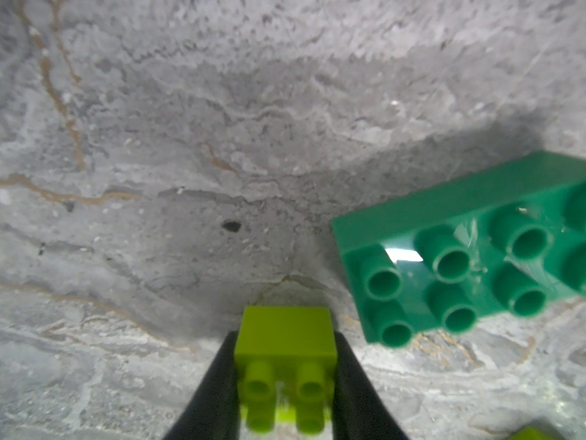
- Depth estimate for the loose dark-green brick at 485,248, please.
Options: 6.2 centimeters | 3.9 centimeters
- 6.2 centimeters
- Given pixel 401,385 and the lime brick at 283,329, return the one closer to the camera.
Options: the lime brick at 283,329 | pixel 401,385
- the lime brick at 283,329
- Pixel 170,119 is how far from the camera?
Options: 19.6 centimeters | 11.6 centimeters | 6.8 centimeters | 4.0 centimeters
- 6.8 centimeters
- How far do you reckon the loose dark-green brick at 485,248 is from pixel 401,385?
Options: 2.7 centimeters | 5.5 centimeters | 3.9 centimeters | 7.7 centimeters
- 7.7 centimeters
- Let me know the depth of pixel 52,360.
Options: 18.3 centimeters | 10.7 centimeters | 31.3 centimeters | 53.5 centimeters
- 10.7 centimeters
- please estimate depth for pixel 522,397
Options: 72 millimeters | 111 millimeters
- 111 millimeters
